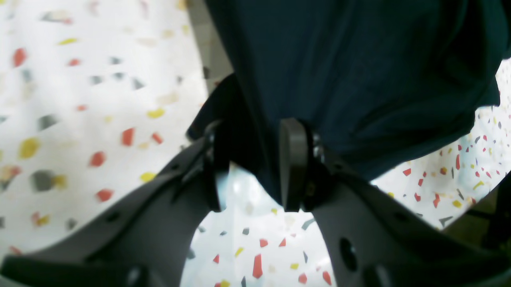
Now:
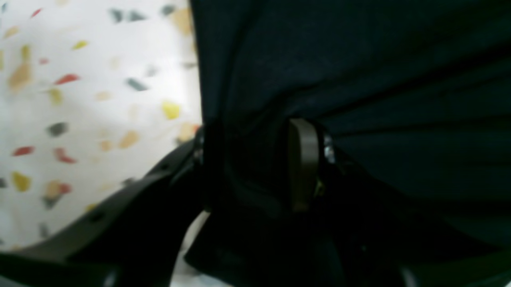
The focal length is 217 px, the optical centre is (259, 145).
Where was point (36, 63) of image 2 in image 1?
out of view
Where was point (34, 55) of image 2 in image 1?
out of view
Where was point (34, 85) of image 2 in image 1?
out of view
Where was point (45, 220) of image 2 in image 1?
out of view
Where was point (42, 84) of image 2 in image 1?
out of view
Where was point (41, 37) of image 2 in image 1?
out of view
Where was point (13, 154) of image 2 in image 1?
out of view
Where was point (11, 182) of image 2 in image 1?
out of view
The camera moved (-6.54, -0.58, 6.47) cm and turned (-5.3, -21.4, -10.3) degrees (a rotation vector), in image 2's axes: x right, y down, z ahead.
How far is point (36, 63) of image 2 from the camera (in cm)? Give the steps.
In image 1: out of view, so can't triangulate
Depth by eye ≈ 12.4 cm
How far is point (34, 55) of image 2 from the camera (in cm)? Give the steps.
In image 1: out of view, so can't triangulate
Depth by eye ≈ 12.3 cm
